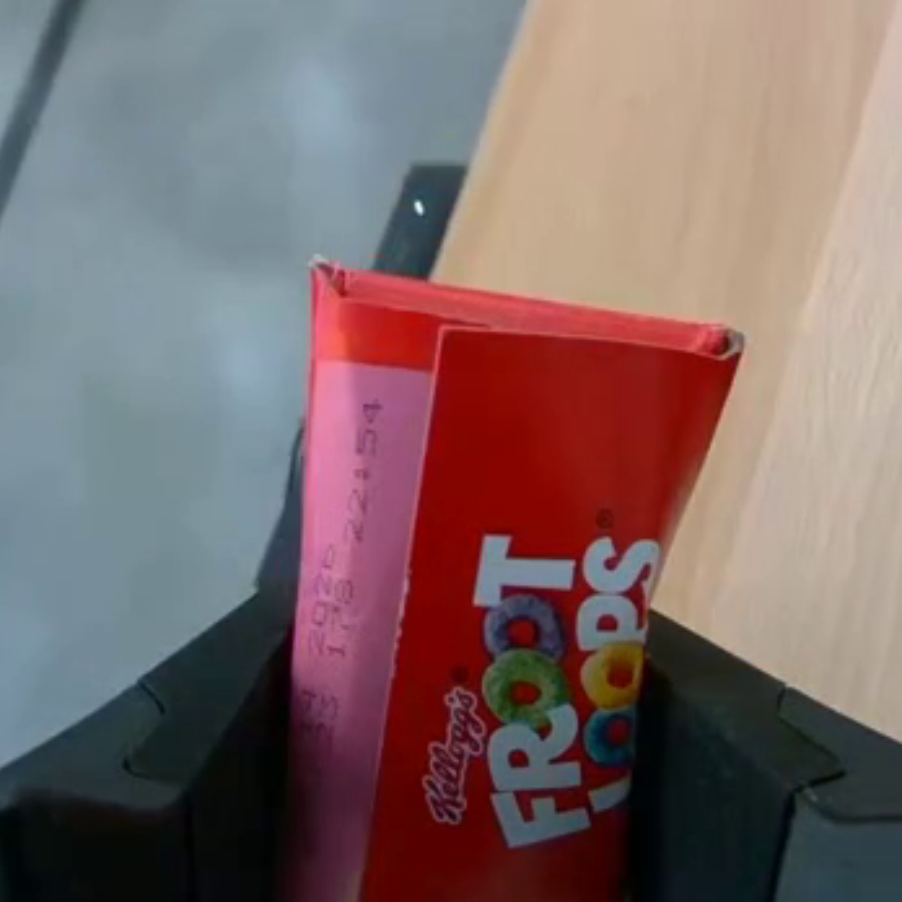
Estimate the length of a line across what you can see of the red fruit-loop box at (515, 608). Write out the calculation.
Actual span ≈ 3.1 cm
Edges: (299, 597), (643, 616)
Span in the image = √((643 − 299)² + (616 − 597)²) = 345 px
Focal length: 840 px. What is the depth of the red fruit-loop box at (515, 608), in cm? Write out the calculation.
Depth = focal length × actual span / span in the image = 840 × 3.1 / 345 = 7.5 cm
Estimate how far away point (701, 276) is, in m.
0.240
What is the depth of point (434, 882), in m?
0.076
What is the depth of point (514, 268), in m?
0.257
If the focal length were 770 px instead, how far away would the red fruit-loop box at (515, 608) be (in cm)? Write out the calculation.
Depth = focal length × actual span / span in the image = 770 × 3.1 / 345 = 6.9 cm
